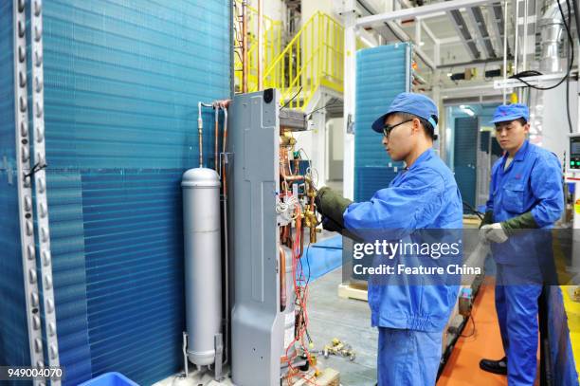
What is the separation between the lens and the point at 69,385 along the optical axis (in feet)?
5.79

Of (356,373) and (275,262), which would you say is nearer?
(275,262)

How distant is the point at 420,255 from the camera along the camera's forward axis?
67.3 inches

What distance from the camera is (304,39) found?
668 centimetres

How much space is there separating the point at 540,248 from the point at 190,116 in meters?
2.42

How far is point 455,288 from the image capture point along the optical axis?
5.90 ft

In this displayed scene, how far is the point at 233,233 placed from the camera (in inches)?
87.6

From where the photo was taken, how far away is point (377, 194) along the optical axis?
5.46 ft

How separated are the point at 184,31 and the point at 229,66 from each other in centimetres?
36

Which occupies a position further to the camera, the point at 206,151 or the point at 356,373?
the point at 356,373

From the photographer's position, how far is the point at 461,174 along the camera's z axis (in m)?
8.76

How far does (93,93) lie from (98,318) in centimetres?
111

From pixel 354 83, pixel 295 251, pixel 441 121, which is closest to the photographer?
pixel 295 251

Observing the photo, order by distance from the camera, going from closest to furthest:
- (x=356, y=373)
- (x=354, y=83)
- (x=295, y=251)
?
(x=295, y=251) → (x=356, y=373) → (x=354, y=83)

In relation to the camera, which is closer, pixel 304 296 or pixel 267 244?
pixel 267 244

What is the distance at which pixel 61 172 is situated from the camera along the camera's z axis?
1.70m

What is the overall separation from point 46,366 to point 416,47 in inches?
255

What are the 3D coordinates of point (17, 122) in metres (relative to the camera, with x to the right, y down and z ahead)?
(-1.11, -0.28, 1.52)

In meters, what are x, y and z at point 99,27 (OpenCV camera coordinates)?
(-0.92, -0.80, 1.81)

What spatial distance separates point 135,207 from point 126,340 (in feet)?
2.36

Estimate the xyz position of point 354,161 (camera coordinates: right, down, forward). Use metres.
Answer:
(0.82, -0.40, 4.75)

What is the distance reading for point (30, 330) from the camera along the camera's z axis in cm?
156

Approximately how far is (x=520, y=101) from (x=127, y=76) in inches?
181
